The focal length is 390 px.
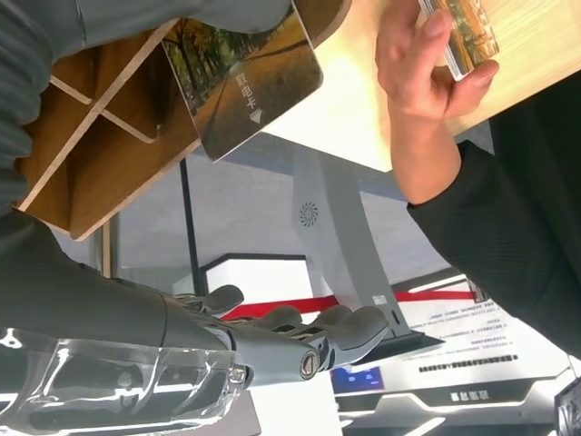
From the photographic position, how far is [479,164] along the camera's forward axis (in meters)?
0.492

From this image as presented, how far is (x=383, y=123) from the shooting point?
47.7cm

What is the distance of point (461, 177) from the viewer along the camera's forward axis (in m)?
0.489

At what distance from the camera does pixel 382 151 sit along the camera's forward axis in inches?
21.17

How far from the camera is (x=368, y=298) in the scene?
1338 millimetres

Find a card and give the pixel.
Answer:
[243, 68]

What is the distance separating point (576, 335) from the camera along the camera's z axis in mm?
500

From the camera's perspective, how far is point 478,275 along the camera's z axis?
1.720ft
